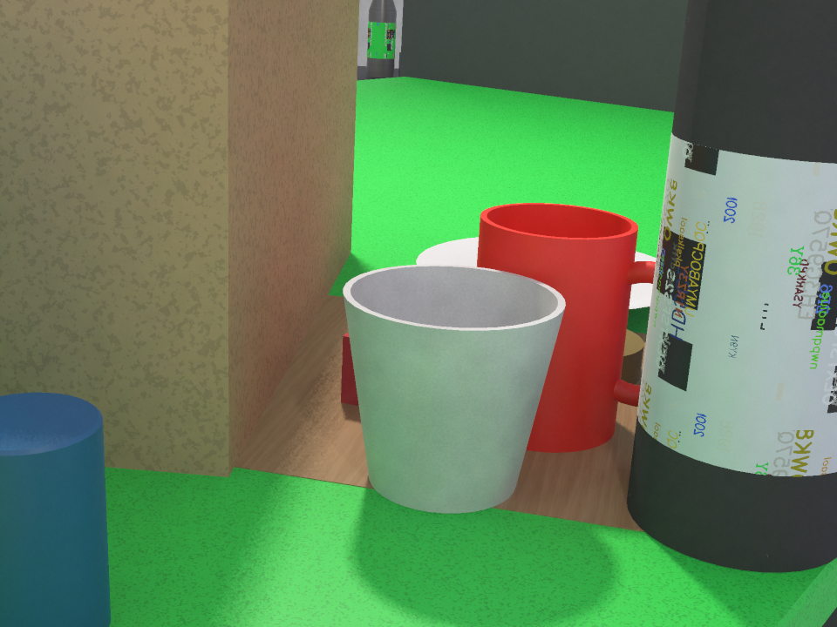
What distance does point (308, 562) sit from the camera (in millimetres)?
404

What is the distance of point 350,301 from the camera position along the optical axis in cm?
43.2

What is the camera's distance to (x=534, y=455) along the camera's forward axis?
0.501m

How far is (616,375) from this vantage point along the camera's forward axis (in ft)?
1.680

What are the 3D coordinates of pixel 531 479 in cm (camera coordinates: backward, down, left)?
(-47.8, 7.2, -4.9)

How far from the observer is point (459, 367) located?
41.3 cm

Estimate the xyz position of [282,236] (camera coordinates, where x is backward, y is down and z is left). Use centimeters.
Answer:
(-54.9, -3.8, 6.8)

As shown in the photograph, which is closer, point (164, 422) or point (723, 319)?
point (723, 319)

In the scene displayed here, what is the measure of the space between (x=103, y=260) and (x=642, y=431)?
0.741 feet

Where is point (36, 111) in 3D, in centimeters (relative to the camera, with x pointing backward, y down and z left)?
(-42.4, -7.8, 14.7)

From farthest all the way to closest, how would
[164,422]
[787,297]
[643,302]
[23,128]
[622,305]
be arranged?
1. [643,302]
2. [622,305]
3. [164,422]
4. [23,128]
5. [787,297]

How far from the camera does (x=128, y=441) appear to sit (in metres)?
0.464

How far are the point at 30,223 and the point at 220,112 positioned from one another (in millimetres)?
91

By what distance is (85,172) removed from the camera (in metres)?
0.430

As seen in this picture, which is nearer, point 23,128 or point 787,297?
point 787,297

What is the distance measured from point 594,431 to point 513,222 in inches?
4.28

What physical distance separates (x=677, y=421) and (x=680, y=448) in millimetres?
10

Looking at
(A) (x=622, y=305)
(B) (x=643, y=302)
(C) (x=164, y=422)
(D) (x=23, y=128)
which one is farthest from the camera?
(B) (x=643, y=302)

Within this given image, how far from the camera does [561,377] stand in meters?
0.494

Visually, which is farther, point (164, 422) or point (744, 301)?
point (164, 422)

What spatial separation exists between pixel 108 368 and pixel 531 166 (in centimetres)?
82.0

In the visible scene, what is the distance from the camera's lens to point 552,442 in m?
0.503

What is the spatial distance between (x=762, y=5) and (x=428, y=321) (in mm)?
200
